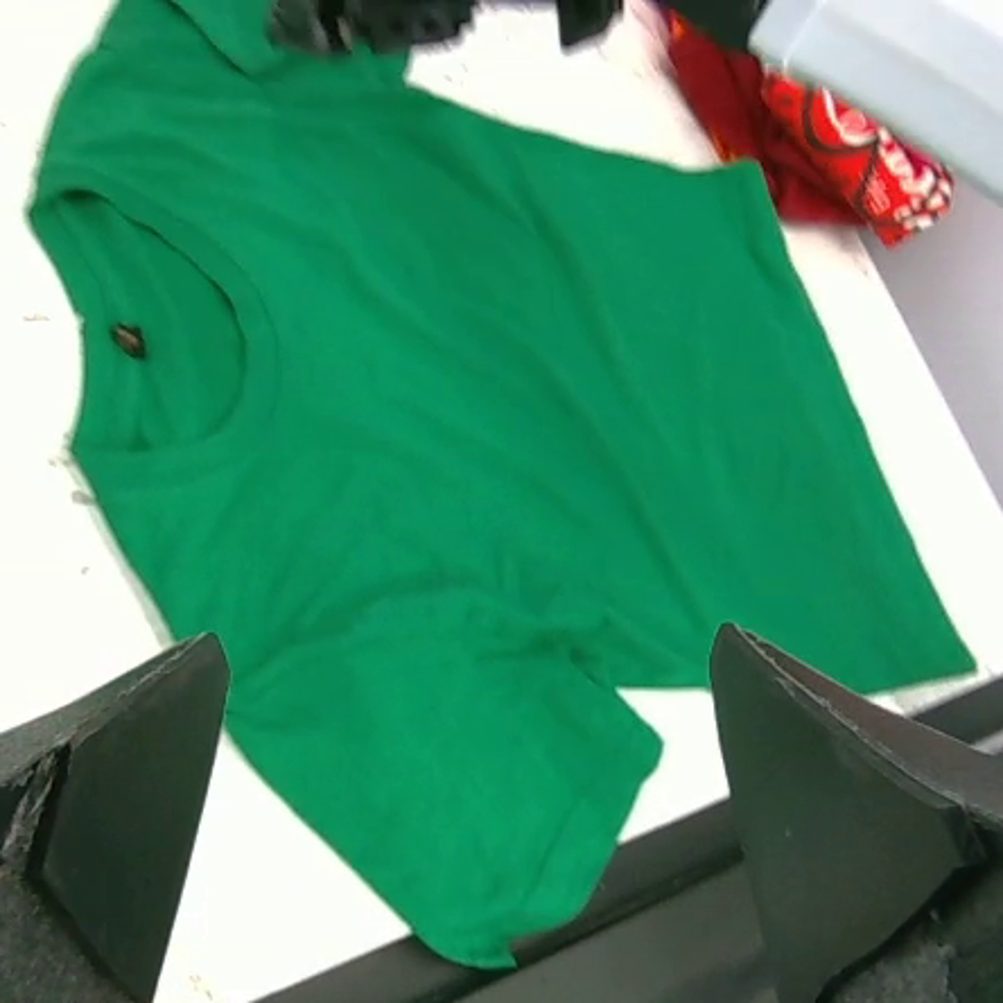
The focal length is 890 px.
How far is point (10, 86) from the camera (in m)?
0.45
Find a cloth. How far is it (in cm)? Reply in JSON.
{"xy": [834, 168], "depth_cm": 73.6}
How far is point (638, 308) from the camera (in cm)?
62.1
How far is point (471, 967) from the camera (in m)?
0.39
